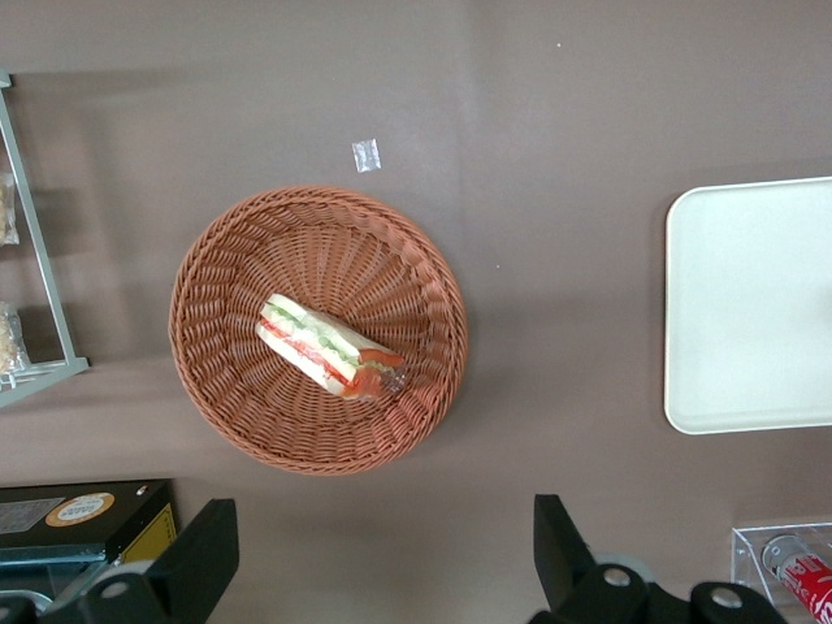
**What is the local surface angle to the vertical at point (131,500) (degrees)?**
0°

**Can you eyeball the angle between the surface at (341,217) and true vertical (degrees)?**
27°

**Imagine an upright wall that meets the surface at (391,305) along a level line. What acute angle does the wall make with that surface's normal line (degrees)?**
2°

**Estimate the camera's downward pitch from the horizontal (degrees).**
79°

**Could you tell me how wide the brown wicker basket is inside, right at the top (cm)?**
27.5 centimetres

